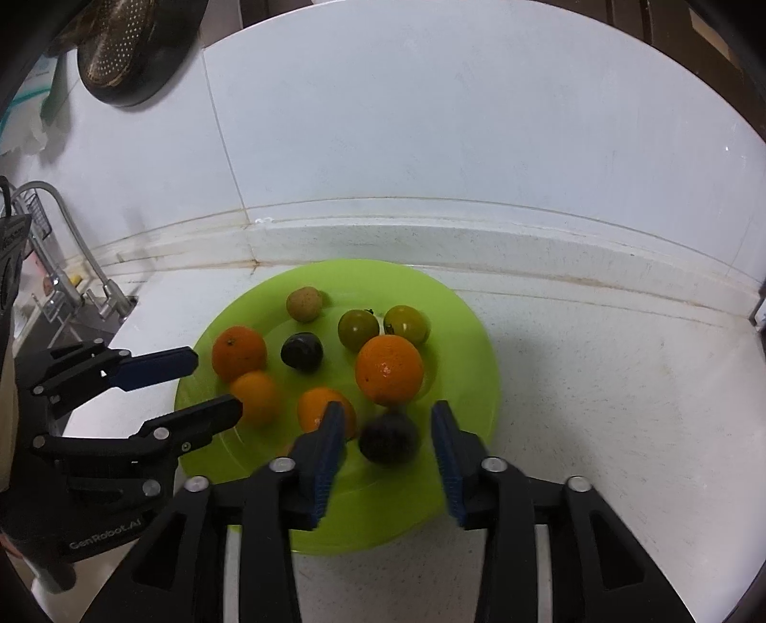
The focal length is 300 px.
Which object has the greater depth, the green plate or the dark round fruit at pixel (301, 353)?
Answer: The dark round fruit sits farther back.
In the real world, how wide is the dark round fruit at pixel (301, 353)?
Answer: Approximately 2.7 cm.
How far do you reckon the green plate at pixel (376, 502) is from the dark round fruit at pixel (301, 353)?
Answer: I get 10.0 cm.
